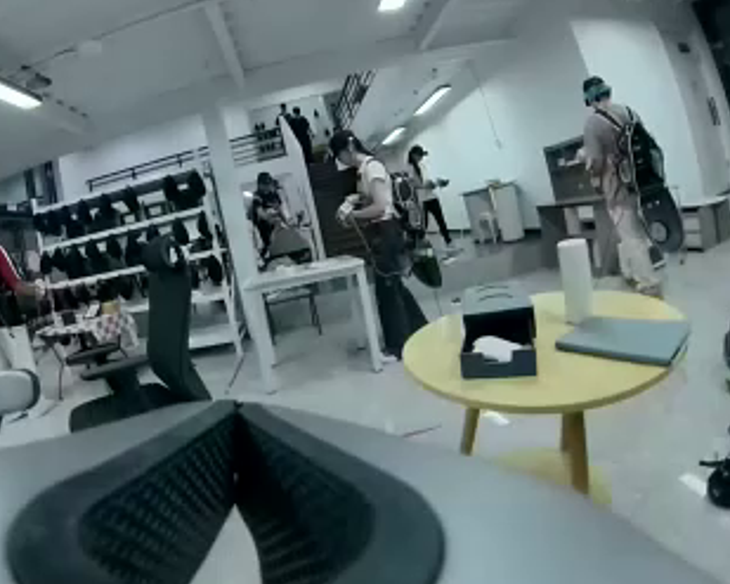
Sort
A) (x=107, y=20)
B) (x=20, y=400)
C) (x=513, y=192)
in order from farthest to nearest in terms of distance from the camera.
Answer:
(x=513, y=192), (x=107, y=20), (x=20, y=400)

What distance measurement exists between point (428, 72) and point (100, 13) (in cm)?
428.5

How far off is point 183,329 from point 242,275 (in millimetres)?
2425

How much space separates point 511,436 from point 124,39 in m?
3.66

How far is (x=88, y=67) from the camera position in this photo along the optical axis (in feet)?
6.80

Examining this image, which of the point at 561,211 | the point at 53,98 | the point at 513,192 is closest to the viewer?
the point at 53,98

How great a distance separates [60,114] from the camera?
245.8 centimetres

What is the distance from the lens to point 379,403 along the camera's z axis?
2123mm

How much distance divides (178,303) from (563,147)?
4093 millimetres

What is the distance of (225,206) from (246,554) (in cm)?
322.0

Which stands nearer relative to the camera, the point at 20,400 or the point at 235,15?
the point at 20,400

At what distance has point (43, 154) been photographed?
2887mm

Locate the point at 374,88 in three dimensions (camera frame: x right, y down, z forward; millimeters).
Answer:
(270, -2810, 4633)

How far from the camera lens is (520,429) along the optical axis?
1.68 m

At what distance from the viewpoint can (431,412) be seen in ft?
6.42

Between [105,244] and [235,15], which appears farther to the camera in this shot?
[105,244]

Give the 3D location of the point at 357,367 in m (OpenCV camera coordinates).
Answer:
(-0.040, 0.548, 2.669)

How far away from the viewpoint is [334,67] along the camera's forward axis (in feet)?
11.46

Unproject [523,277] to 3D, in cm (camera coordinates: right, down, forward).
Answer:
(173.8, -12.0, 404.3)

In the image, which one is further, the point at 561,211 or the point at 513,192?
the point at 513,192

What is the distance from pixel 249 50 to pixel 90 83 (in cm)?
165.7

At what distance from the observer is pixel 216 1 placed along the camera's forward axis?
1.74 m

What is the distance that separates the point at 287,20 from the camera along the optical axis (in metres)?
2.60
